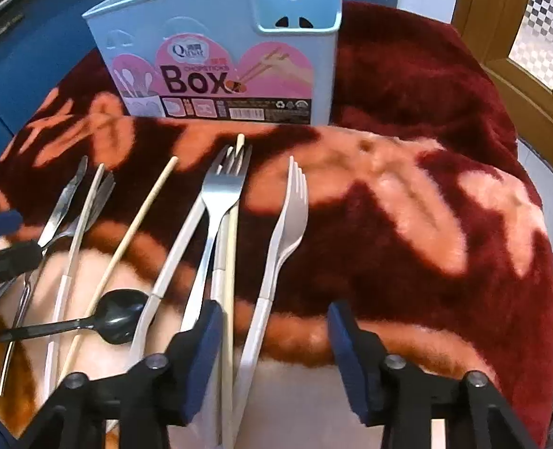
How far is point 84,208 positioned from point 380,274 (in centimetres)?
19.4

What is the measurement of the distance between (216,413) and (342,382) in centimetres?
6.1

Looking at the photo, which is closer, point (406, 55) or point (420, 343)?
point (420, 343)

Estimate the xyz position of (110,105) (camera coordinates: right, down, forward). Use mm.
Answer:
(-187, -137, 268)

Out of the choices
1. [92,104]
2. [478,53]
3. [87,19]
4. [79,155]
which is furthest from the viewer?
[478,53]

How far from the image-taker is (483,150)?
19.0cm

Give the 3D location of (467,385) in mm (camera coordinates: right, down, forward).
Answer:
(55, 45, 60)

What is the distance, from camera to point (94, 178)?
0.190 meters

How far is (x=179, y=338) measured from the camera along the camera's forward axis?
9.1cm

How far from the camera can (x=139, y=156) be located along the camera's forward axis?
0.643ft

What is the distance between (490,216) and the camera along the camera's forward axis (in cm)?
15.2

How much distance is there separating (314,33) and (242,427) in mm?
213

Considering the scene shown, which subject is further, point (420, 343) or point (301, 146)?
point (301, 146)

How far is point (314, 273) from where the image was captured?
0.476 ft

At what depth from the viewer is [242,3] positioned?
0.128 metres

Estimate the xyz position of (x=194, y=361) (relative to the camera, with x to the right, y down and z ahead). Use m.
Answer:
(-0.026, 0.042, 0.080)

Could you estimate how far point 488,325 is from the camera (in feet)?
0.396

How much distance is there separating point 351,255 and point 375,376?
0.082m

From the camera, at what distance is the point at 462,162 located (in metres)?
0.171

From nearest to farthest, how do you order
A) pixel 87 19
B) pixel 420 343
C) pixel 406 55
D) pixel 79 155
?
pixel 420 343 → pixel 87 19 → pixel 79 155 → pixel 406 55

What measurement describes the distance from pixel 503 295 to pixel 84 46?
805mm

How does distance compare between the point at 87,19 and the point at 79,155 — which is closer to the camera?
the point at 87,19

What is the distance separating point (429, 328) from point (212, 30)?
0.210 m
